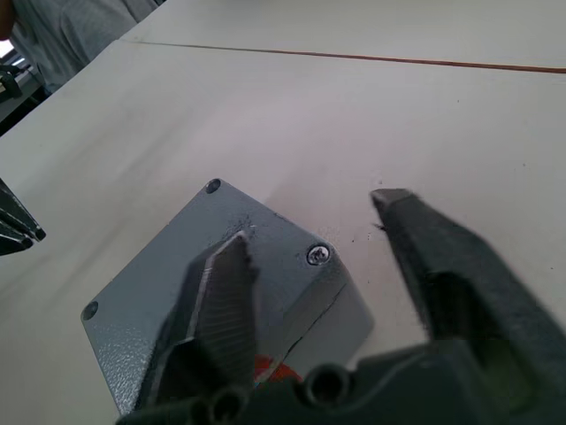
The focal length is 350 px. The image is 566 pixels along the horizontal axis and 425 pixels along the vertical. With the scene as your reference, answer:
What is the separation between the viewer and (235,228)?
0.124 meters

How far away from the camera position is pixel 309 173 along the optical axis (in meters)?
0.189

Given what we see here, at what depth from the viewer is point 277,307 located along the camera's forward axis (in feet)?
0.320

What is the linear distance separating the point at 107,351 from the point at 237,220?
6.1 centimetres

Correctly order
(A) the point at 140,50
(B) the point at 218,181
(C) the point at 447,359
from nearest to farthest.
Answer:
(C) the point at 447,359 → (B) the point at 218,181 → (A) the point at 140,50

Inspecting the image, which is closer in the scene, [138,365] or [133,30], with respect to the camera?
[138,365]

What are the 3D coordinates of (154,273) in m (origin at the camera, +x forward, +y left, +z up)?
(0.127, 0.048, -0.024)

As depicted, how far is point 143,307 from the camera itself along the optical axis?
0.390ft

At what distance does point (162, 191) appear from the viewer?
0.252m

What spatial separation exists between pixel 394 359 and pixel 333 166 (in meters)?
0.133

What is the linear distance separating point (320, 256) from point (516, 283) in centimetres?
4.9

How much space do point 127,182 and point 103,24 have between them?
76.4 centimetres

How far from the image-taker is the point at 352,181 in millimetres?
176

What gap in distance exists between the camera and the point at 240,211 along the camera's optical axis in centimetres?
12.9

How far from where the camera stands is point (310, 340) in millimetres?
110

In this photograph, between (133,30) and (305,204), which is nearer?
(305,204)

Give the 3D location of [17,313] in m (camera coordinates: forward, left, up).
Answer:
(0.231, 0.180, -0.071)

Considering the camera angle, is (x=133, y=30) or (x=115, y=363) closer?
(x=115, y=363)

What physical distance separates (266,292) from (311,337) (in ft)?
0.075

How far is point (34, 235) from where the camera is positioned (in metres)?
0.144

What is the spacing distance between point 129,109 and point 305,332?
0.338 metres

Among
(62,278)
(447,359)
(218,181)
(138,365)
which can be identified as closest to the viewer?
(447,359)

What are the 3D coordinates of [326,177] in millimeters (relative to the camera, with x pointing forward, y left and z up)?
(183, -22, 16)
